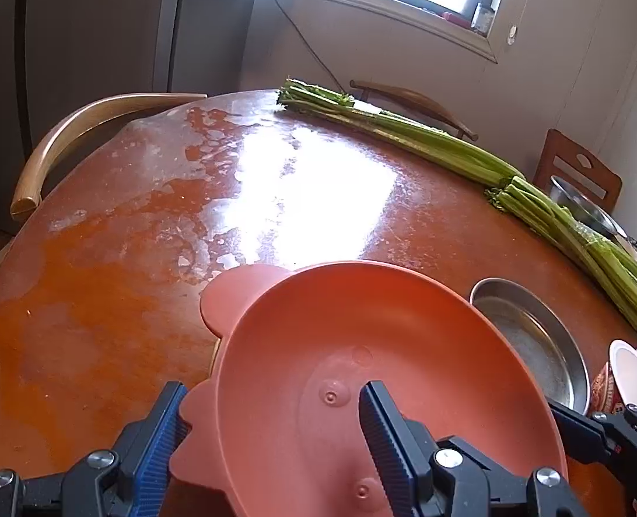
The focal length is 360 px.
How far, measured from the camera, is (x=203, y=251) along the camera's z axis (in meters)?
0.233

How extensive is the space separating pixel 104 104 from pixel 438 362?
23.02 inches

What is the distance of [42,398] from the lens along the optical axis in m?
0.123

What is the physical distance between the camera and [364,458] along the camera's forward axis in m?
0.119

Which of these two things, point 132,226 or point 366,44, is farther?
point 366,44

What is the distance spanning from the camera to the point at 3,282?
159 mm

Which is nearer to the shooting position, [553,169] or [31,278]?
[31,278]

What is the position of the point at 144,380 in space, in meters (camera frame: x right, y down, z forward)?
(-0.084, 0.059, 0.152)

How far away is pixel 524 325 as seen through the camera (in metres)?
0.277

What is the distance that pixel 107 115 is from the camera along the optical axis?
1.579 ft

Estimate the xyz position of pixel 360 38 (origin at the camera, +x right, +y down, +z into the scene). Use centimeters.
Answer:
(17.3, -80.9, 113.3)

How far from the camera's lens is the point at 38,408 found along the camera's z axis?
118mm

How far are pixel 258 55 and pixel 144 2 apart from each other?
68.8 centimetres

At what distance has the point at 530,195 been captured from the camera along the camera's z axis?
0.465 m

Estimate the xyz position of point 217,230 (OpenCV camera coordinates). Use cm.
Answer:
(-7.3, -2.1, 25.4)

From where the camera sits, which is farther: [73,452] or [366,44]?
[366,44]

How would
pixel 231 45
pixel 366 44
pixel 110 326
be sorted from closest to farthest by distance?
1. pixel 110 326
2. pixel 231 45
3. pixel 366 44

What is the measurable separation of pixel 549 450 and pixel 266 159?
1.145ft

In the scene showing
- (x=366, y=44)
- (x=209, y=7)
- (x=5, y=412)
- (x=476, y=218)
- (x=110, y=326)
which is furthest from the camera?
(x=366, y=44)

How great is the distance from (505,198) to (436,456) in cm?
49.8

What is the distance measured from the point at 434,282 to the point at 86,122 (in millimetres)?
541

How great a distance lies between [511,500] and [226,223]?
0.248m

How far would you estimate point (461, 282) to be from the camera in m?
0.298
